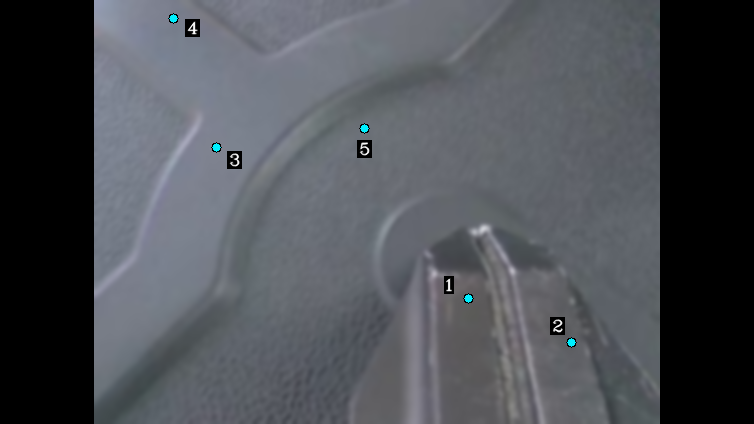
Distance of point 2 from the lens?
It's about 7.3 cm away.
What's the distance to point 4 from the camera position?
13.8 cm from the camera.
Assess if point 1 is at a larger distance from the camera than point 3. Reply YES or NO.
NO
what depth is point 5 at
It's 12.1 cm away.
